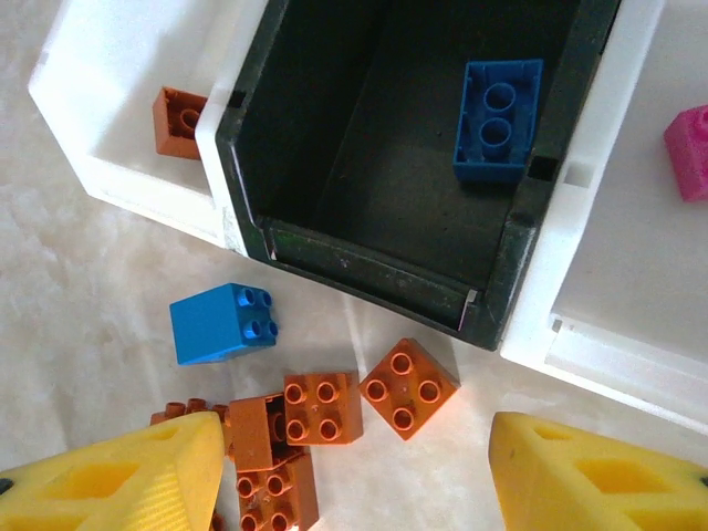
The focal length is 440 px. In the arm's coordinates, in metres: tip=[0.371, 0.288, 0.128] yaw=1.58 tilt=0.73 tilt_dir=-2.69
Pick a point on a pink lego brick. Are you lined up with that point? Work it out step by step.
Pink lego brick: at (687, 133)
Spot straight below the gripper: (437, 397)
Gap right in the image ≈ 0.098 m
Gap up in the image ≈ 0.098 m
Image right, in the arm's axes = (cos(yaw), sin(yaw)) = (cos(1.58), sin(1.58)) = (-0.009, 1.000)
Image up, in the arm's axes = (-sin(yaw), cos(yaw)) = (-1.000, -0.009)
Move = gap right × image right + gap up × image up = 0.098 × (-0.009, 1.000) + 0.098 × (-1.000, -0.009) = (-0.099, 0.097) m
New position = tip + move = (0.371, 0.288) + (-0.099, 0.097) = (0.272, 0.385) m
Distance to move = √((-0.099)² + 0.097²) = 0.139 m
Lined up (within 0.02 m)? 0.139 ≥ 0.02, so no
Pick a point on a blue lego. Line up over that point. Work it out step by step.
Blue lego: at (500, 94)
Spot straight below the gripper: (437, 397)
Gap right in the image ≈ 0.033 m
Gap up in the image ≈ 0.127 m
Image right, in the arm's axes = (cos(yaw), sin(yaw)) = (cos(1.58), sin(1.58)) = (-0.009, 1.000)
Image up, in the arm's axes = (-sin(yaw), cos(yaw)) = (-1.000, -0.009)
Move = gap right × image right + gap up × image up = 0.033 × (-0.009, 1.000) + 0.127 × (-1.000, -0.009) = (-0.127, 0.032) m
New position = tip + move = (0.371, 0.288) + (-0.127, 0.032) = (0.244, 0.320) m
Distance to move = √((-0.127)² + 0.032²) = 0.131 m
Lined up before moving (within 0.02 m)? 0.131 ≥ 0.02, so no
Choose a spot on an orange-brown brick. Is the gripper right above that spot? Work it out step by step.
Orange-brown brick: at (406, 387)
Spot straight below the gripper: (437, 397)
Gap right in the image ≈ -0.014 m
Gap up in the image ≈ 0.004 m
Image right, in the arm's axes = (cos(yaw), sin(yaw)) = (cos(1.58), sin(1.58)) = (-0.009, 1.000)
Image up, in the arm's axes = (-sin(yaw), cos(yaw)) = (-1.000, -0.009)
Move = gap right × image right + gap up × image up = -0.014 × (-0.009, 1.000) + 0.004 × (-1.000, -0.009) = (-0.004, -0.014) m
New position = tip + move = (0.371, 0.288) + (-0.004, -0.014) = (0.367, 0.274) m
Distance to move = √((-0.004)² + (-0.014)²) = 0.015 m
Lined up (within 0.02 m)? 0.015 < 0.02, so yes
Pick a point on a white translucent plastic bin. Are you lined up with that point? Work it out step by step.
White translucent plastic bin: at (611, 314)
Spot straight below the gripper: (437, 397)
Gap right in the image ≈ 0.069 m
Gap up in the image ≈ 0.033 m
Image right, in the arm's axes = (cos(yaw), sin(yaw)) = (cos(1.58), sin(1.58)) = (-0.009, 1.000)
Image up, in the arm's axes = (-sin(yaw), cos(yaw)) = (-1.000, -0.009)
Move = gap right × image right + gap up × image up = 0.069 × (-0.009, 1.000) + 0.033 × (-1.000, -0.009) = (-0.034, 0.069) m
New position = tip + move = (0.371, 0.288) + (-0.034, 0.069) = (0.337, 0.357) m
Distance to move = √((-0.034)² + 0.069²) = 0.077 m
Lined up (within 0.02 m)? 0.077 ≥ 0.02, so no
